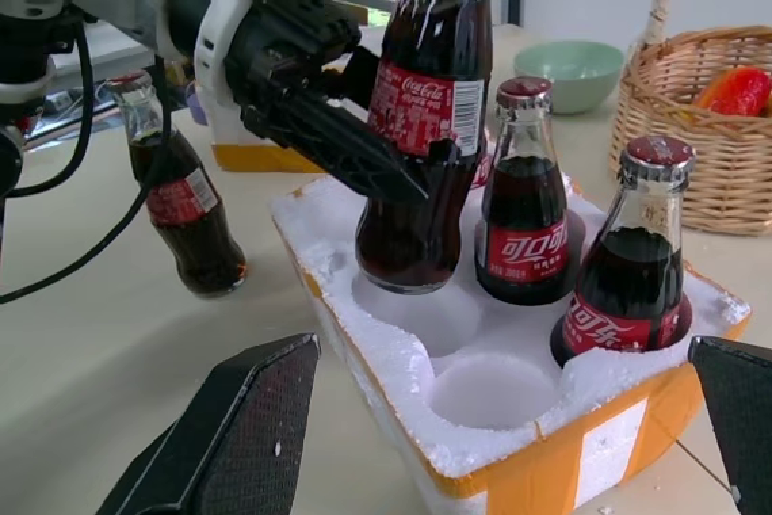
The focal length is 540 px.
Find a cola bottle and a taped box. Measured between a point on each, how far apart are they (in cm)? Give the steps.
Cola bottle: at (625, 308), depth ≈ 23.9 cm
Taped box: at (509, 439), depth ≈ 21.8 cm
Offset in the image plane ≈ 7.7 cm
Depth offset = 23.9 − 21.8 = 2.1 cm
Straight-line distance = √(offset in the image plane² + depth offset²) = √(7.7² + 2.1²) = 8.0 cm
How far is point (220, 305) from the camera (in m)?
0.45
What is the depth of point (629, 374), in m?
0.23
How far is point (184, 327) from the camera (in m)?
0.43
